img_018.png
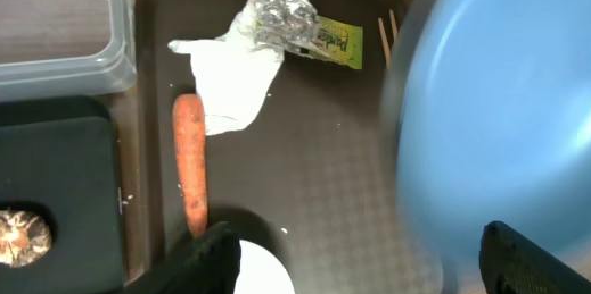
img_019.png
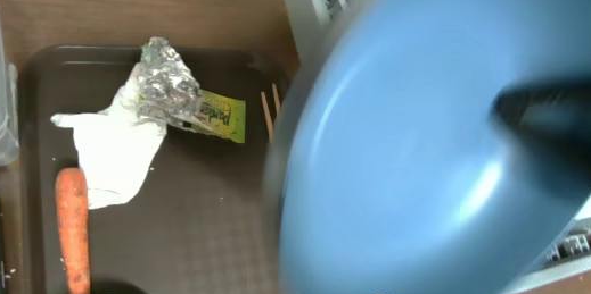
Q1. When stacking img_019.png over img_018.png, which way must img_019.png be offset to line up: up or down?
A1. Up.

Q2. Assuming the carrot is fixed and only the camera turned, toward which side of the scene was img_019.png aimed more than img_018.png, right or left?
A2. Right.

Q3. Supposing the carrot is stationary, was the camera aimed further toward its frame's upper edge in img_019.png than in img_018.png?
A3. Yes.

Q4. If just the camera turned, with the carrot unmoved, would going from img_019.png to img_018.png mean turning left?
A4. Yes.

